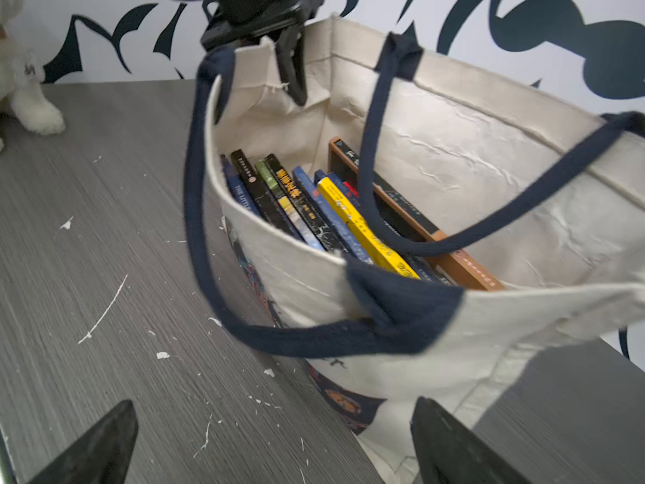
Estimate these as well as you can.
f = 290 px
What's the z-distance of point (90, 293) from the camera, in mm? ~261 mm
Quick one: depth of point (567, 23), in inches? ~19.1 in
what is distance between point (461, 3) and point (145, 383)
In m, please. ~0.700 m
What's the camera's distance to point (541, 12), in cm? ~49.6 cm
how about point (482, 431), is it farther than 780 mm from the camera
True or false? False
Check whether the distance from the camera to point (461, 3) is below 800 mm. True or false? True
